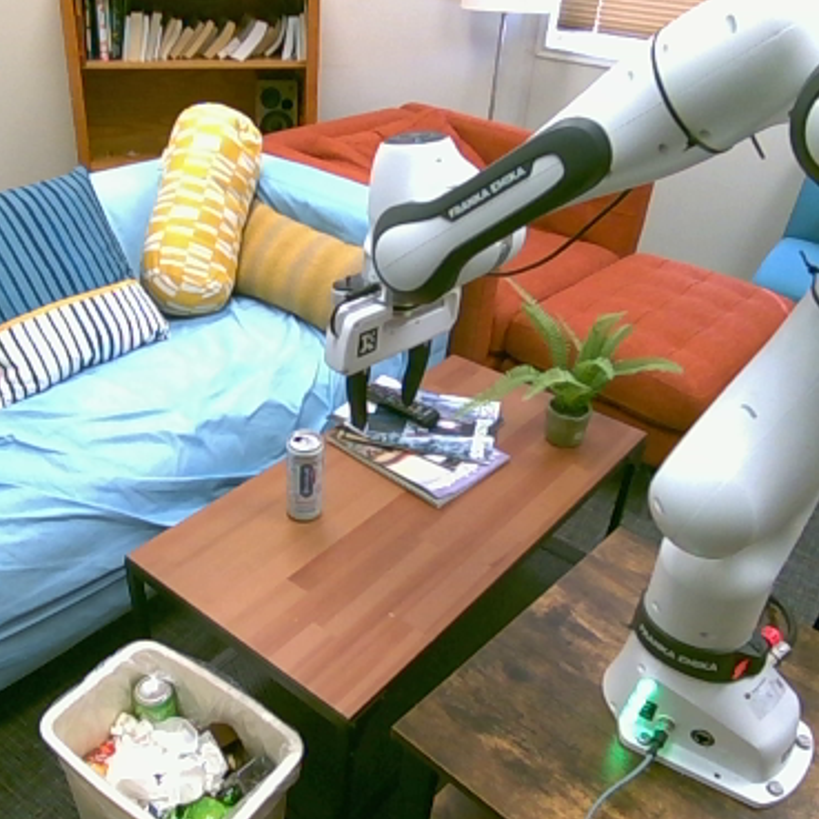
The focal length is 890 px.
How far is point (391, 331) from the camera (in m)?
1.030
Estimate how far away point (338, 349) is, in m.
0.996
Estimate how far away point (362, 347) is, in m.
1.007
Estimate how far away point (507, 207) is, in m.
0.767
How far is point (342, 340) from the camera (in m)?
0.987
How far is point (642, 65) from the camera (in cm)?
69.7
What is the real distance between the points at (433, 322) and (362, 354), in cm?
12.1
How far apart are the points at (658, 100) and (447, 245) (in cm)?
20.7
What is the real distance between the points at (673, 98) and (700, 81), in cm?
2.2
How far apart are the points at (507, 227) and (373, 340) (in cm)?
26.8
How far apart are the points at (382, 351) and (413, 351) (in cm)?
8.4
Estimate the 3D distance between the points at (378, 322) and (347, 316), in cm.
4.7
